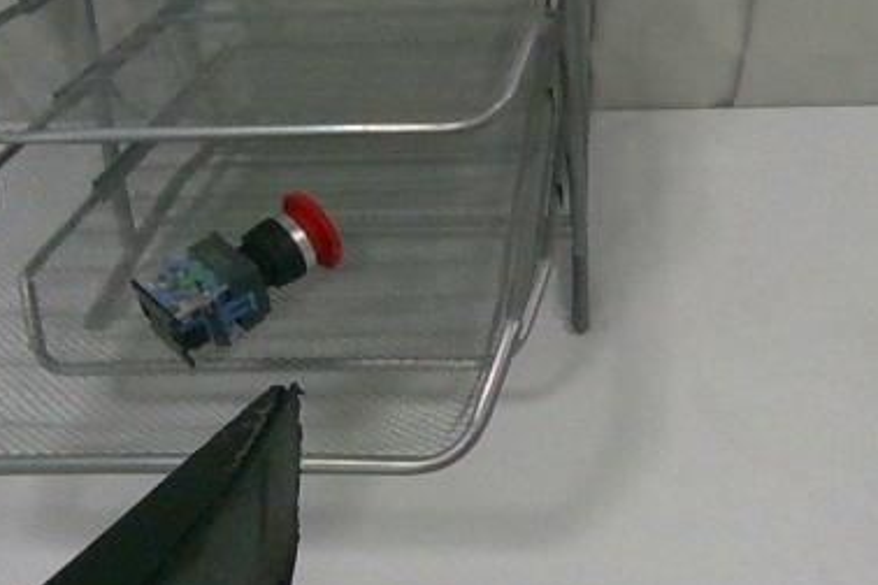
1. side-to-side offset of the button seen at (245, 270) from fingertips
Give it in inches. Answer in JSON. Positive means right.
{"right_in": -5.5}
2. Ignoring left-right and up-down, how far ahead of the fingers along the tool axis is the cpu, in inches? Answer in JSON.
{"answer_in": null}
